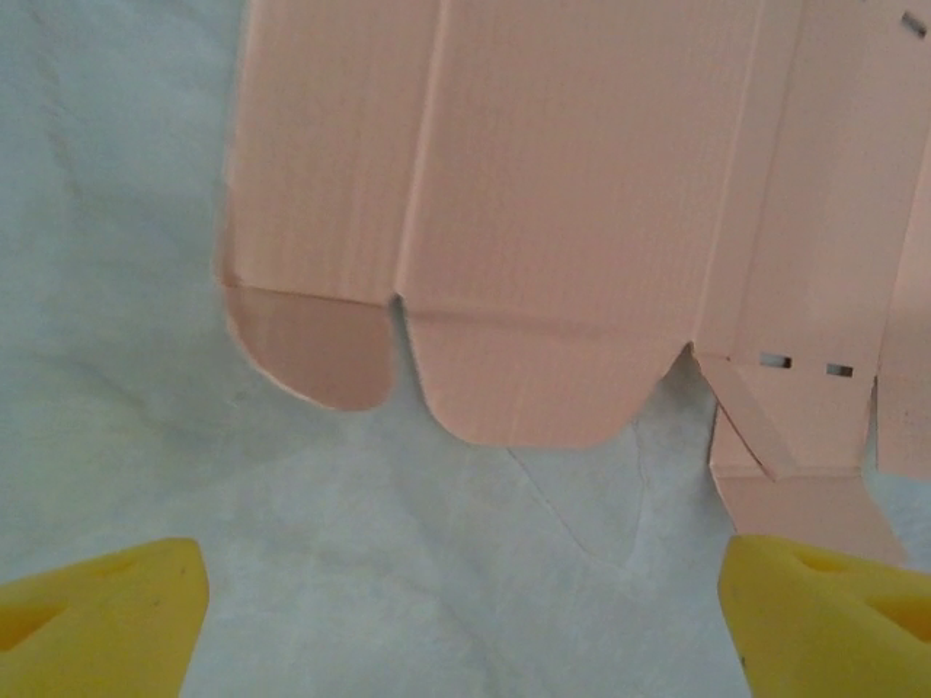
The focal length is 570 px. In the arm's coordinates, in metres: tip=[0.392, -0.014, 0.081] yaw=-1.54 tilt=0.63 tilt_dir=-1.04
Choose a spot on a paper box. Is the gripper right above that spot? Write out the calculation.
Paper box: pixel (553, 218)
Where the gripper would land: (331, 458)
Offset right in the image ≈ 0.066 m
Offset up in the image ≈ 0.060 m
Image right, in the arm's axes = (cos(yaw), sin(yaw)) = (cos(-1.54), sin(-1.54)) = (0.031, -1.000)
Image up, in the arm's axes = (-sin(yaw), cos(yaw)) = (1.000, 0.031)
Move = offset right × image right + offset up × image up = 0.066 × (0.031, -1.000) + 0.060 × (1.000, 0.031) = (0.062, -0.064) m
New position = tip + move = (0.392, -0.014) + (0.062, -0.064) = (0.454, -0.078) m
Distance to move = √(0.062² + (-0.064)²) = 0.089 m
Lined up (within 0.02 m)? 0.089 ≥ 0.02, so no
